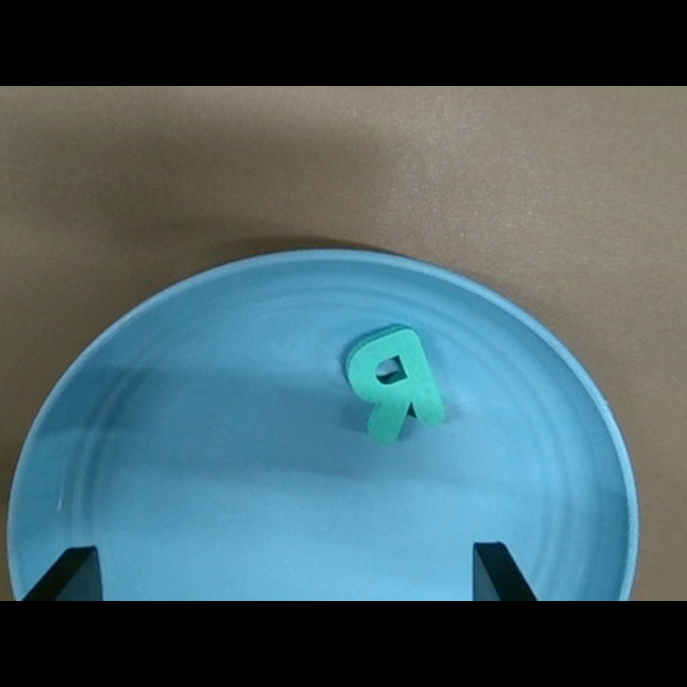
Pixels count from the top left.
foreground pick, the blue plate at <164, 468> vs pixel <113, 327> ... pixel <113, 327>
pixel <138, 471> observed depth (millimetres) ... 209
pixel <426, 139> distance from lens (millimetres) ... 193
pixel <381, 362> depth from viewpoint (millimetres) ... 198
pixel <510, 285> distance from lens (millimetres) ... 205
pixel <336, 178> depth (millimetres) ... 194
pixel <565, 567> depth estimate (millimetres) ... 219
